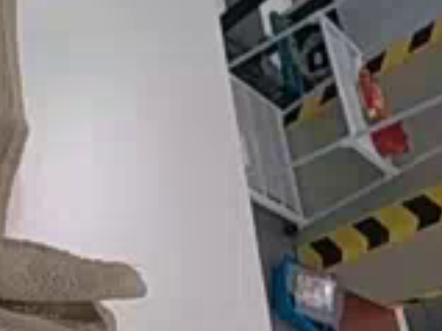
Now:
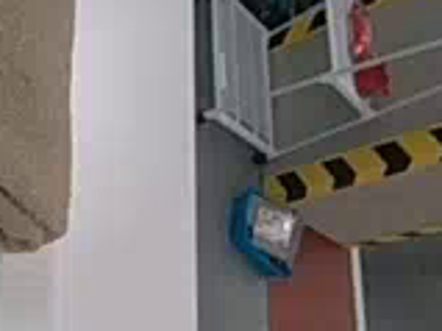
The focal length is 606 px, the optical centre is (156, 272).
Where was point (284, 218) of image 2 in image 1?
[324, 282]
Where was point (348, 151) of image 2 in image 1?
[378, 210]
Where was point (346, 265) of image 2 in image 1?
[393, 326]
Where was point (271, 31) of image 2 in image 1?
[284, 110]
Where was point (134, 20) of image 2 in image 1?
[178, 73]
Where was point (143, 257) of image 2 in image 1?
[214, 277]
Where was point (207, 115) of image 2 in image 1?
hidden
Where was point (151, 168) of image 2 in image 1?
[210, 198]
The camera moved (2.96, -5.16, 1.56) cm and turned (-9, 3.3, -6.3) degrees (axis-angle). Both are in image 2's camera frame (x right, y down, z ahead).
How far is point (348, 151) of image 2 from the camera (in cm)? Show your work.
In image 1: (378, 210)
Lens distortion: small
Without the rotation = (378, 210) rotated by (9, -3.3, 6.3) degrees = (355, 137)
Disparity in y = 137 - 151 = -14 px
Pixels from centre = 137 - 272 = -135 px
Depth = (focal length * move down - pixels from centre * move ahead) / disparity = (606 * (-5.16) - (-135) * 1.56) / (-14) = (-3126.96 - (-210.6)) / (-14) = -2916.36 / (-14) = 208.3 cm
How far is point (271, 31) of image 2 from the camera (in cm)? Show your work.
In image 1: (284, 110)
Lens distortion: small
Without the rotation = (284, 110) rotated by (9, -3.3, 6.3) degrees = (277, 20)
Disparity in y = 20 - 31 = -11 px
Pixels from centre = 20 - 272 = -252 px
Depth = (focal length * move down - pixels from centre * move ahead) / disparity = (606 * (-5.16) - (-252) * 1.56) / (-11) = (-3126.96 - (-393.12)) / (-11) = -2733.84 / (-11) = 248.5 cm
